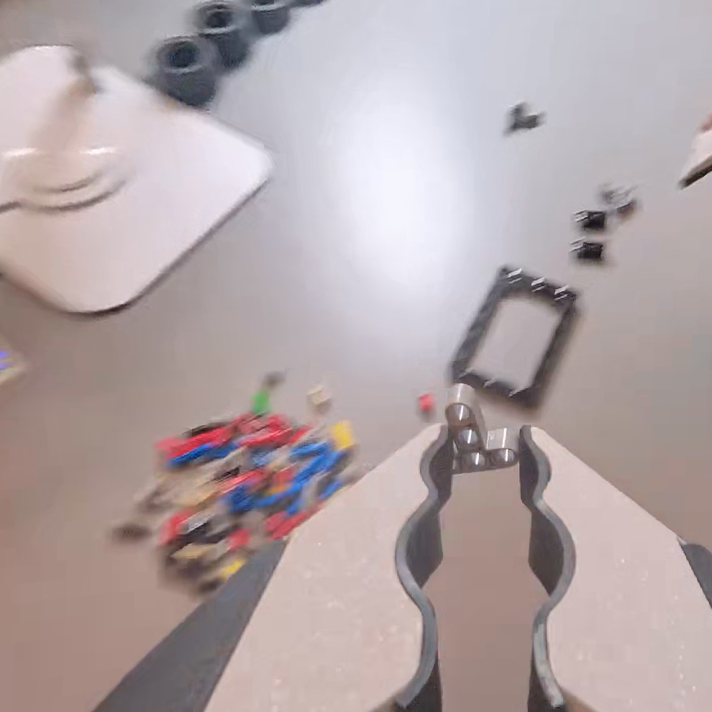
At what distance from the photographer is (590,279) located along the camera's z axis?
378 mm

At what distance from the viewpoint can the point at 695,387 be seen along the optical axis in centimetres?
32.1

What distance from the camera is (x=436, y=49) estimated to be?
0.524 metres

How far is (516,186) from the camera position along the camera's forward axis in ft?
1.418

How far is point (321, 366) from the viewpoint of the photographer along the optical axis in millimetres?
368

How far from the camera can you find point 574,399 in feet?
1.080

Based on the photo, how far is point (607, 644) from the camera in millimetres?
65

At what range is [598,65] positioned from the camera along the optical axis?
0.495 metres
